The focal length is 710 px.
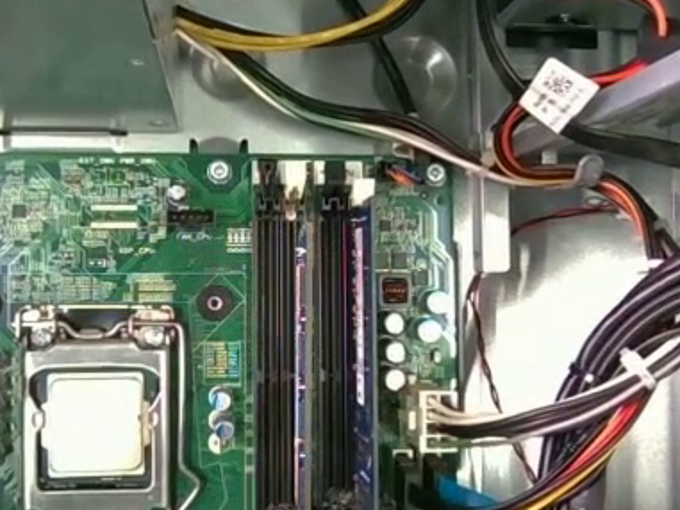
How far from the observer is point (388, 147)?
245 millimetres

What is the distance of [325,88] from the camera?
9.90 inches

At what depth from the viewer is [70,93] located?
0.189m

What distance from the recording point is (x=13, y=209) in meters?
0.222

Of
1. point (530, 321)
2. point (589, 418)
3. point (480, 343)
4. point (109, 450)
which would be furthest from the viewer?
point (530, 321)

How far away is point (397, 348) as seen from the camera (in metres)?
0.229

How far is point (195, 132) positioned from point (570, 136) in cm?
12.3

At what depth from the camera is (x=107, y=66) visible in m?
0.167

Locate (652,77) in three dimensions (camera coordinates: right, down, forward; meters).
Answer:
(0.066, -0.038, 0.158)

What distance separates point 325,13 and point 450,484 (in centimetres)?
16.4

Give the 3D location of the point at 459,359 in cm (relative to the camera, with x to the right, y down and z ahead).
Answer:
(4.1, 3.6, 25.2)

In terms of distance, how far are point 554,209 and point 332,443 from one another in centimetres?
11.7

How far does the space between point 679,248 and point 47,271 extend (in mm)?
194

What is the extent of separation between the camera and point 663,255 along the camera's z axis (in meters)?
0.215

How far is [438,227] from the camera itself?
0.802 ft

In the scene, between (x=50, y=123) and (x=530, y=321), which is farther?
(x=530, y=321)

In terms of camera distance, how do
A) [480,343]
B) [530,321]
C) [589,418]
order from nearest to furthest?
[589,418] → [480,343] → [530,321]

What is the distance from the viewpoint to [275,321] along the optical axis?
0.230 meters

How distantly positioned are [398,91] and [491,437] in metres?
0.122

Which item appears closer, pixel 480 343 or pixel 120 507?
pixel 120 507

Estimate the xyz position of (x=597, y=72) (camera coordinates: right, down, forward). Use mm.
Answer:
(91, -66, 264)

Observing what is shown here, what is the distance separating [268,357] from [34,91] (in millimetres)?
107
